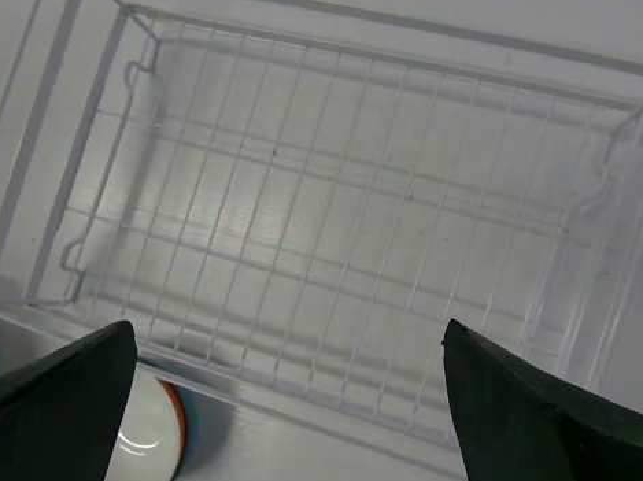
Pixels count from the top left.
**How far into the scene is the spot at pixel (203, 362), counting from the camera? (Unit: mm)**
Roughly 447mm.

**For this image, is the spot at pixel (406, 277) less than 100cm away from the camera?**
Yes.

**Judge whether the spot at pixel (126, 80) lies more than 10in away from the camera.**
Yes.

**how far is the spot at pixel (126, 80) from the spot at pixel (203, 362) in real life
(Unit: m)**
Roughly 0.263m.

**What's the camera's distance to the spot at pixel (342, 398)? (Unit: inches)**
Roughly 16.7in.

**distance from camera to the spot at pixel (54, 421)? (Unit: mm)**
Roughly 101mm.

